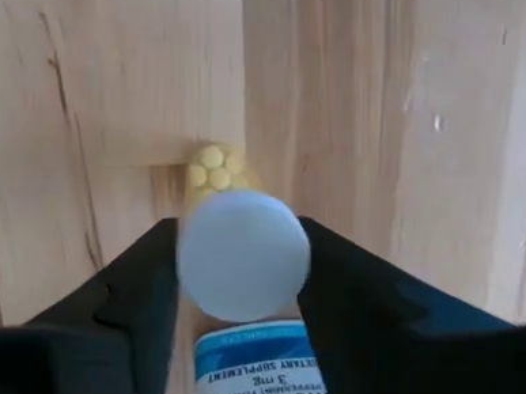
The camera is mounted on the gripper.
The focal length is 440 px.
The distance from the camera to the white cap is nine centimetres.
